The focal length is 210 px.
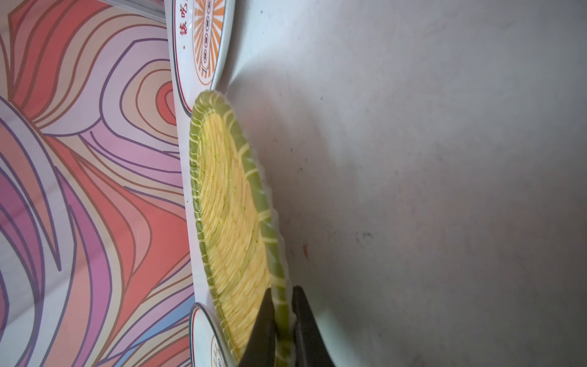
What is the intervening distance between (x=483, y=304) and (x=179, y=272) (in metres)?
0.445

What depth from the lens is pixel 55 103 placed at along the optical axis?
33.1cm

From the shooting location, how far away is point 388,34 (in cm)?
6.9

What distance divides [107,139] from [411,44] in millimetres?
458

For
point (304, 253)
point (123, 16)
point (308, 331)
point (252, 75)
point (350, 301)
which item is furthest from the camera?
point (123, 16)

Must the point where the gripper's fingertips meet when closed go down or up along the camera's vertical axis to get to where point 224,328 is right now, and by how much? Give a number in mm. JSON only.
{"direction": "down", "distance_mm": 63}

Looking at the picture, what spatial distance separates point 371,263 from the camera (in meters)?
0.081

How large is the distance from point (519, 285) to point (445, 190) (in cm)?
2.5

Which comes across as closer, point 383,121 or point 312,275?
point 383,121

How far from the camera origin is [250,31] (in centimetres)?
14.0

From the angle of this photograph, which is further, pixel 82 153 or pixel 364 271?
pixel 82 153

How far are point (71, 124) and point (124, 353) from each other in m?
0.367

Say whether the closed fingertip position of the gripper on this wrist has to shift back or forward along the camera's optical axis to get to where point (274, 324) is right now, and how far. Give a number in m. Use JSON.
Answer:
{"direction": "back", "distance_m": 0.023}

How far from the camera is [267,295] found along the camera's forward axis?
8.6 centimetres

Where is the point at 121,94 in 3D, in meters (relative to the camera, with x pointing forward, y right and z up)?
(0.382, -0.297, 0.156)

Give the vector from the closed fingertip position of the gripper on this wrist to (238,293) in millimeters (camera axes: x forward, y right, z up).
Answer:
(63, -32, -28)

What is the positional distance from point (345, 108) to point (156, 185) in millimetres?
411

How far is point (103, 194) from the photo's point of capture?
1.153 feet

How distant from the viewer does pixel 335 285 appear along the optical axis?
0.097 metres

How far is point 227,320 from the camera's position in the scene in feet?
0.563

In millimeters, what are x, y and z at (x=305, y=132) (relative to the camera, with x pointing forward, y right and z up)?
(104, 12, 24)

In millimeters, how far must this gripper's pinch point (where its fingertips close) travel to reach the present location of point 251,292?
51

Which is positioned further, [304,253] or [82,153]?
[82,153]

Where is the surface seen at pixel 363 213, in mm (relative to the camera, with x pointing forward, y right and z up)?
(82, 33, -11)

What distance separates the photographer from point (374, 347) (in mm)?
83

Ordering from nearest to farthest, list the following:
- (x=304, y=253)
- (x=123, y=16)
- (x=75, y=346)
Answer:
1. (x=304, y=253)
2. (x=75, y=346)
3. (x=123, y=16)
